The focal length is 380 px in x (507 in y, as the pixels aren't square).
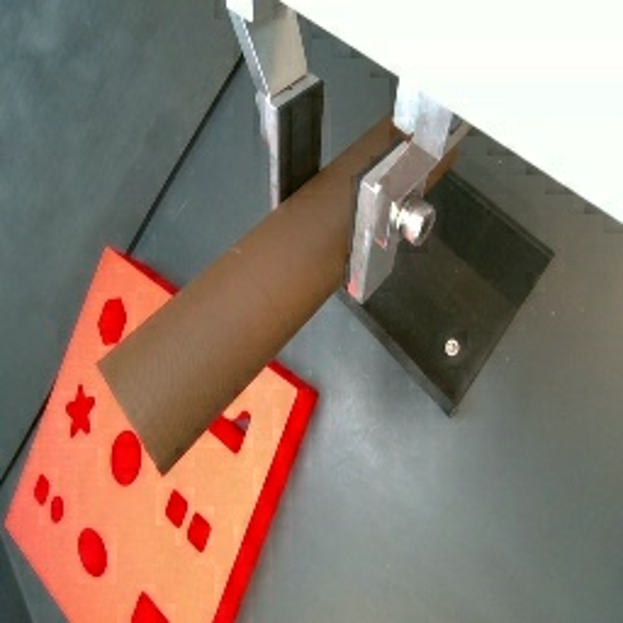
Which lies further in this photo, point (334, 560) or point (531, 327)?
point (334, 560)

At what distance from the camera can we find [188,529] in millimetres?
299

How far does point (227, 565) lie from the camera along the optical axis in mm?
283

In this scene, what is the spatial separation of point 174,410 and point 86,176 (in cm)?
35.6

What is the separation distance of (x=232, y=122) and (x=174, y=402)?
0.336 metres

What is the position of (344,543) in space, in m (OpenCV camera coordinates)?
(0.032, 0.138, 0.303)

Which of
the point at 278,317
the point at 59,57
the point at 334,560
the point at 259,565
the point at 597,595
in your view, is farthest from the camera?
the point at 59,57

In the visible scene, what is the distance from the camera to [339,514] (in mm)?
308

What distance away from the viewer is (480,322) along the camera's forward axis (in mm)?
283

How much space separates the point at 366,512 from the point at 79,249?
35.0cm

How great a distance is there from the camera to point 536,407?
0.883 feet

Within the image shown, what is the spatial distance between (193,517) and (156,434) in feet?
0.722

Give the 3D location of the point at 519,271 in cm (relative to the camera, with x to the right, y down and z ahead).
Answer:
(15.0, -2.2, 26.3)

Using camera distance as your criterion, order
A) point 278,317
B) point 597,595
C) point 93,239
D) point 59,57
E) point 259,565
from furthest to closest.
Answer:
1. point 93,239
2. point 59,57
3. point 259,565
4. point 597,595
5. point 278,317

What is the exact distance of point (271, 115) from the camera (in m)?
0.135

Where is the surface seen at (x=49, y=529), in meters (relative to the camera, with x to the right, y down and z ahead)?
(-0.236, 0.150, 0.350)

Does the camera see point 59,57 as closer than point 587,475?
No

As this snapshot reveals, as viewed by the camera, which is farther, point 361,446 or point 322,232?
point 361,446

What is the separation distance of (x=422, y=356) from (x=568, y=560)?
137 mm

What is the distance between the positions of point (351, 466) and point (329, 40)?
299 millimetres

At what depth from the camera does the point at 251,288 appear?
12.5cm

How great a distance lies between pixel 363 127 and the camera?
345mm

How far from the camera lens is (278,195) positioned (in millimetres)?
151
